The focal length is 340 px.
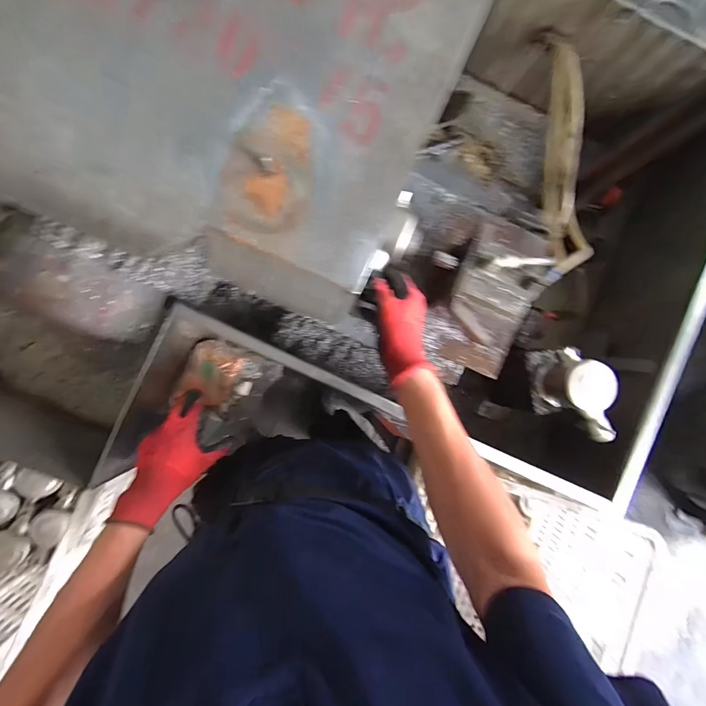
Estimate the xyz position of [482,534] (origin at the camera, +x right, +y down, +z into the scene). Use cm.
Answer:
(12.7, 17.7, 33.7)

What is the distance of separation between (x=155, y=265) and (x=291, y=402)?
3.389ft

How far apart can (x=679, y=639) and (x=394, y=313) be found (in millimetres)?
2408

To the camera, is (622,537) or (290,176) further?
(622,537)

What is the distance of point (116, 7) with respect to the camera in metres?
0.306

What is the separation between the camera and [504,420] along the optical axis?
2.382 ft

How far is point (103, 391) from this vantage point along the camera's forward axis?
26.02 inches

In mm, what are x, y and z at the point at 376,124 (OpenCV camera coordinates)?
(22, -221, 333)

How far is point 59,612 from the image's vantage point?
13.17 inches

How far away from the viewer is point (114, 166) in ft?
1.101

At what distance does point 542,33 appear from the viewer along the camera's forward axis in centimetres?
61.6

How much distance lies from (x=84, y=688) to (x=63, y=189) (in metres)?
0.429

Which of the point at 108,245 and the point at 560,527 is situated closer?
the point at 108,245

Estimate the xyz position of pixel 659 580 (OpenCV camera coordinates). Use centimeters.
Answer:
(151.0, 112.0, 170.0)

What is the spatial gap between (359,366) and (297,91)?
46.3cm

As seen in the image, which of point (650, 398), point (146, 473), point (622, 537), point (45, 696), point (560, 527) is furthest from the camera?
point (560, 527)

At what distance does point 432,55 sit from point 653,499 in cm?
223.3

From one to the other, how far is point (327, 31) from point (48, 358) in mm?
733

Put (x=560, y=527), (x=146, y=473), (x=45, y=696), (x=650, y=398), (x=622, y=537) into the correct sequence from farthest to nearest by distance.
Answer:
(x=560, y=527) → (x=622, y=537) → (x=650, y=398) → (x=146, y=473) → (x=45, y=696)

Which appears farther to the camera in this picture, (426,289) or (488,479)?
(426,289)

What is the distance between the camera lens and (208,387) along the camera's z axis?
0.577 m

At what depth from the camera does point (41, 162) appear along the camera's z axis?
33.8 centimetres

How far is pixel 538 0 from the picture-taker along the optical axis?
59.1cm
